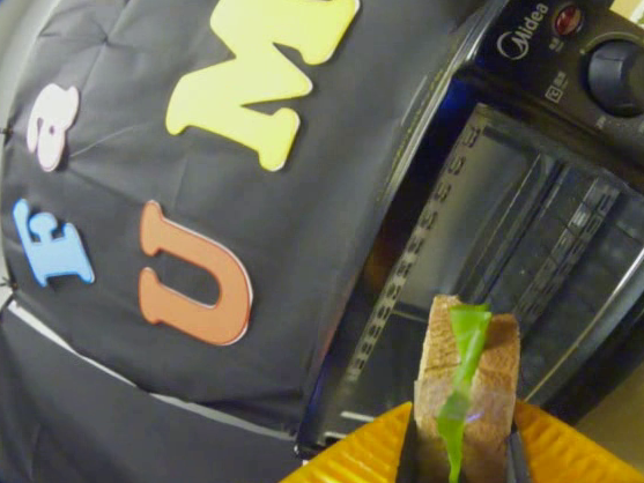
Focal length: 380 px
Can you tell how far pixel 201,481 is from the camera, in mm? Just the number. 610
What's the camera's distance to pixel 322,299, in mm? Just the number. 712
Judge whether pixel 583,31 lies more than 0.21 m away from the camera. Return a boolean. False
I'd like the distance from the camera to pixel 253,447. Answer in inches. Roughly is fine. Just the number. 32
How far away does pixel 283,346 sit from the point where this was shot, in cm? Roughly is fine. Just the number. 79
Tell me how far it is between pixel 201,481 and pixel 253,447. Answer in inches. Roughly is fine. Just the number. 9
